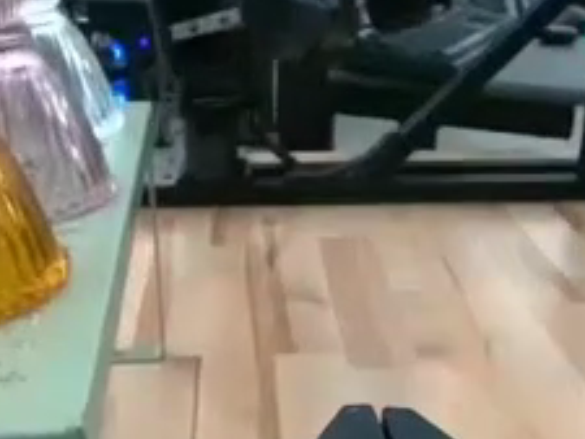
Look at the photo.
What's the camera depth reading for the spot at (x=198, y=240) in centimeters? Reply in plain English. Answer: The depth is 64.8 cm.
Depth comparison between the spot at (x=63, y=333) and the spot at (x=516, y=406): which is farther? Reply in plain English. Answer: The spot at (x=516, y=406) is farther.
If I'm looking through this camera, how far away is the spot at (x=313, y=416) in centimeters? Reply in plain English. Answer: It's about 42.7 cm away.
How far away does the spot at (x=461, y=198) sit from the point where this was shot in centimeters? Reply in plain English. Answer: Looks like 73.6 cm.
Along the viewing direction, how far away is the spot at (x=549, y=177) in centimeters? Reply in plain English. Answer: It's roughly 74.8 cm from the lens.
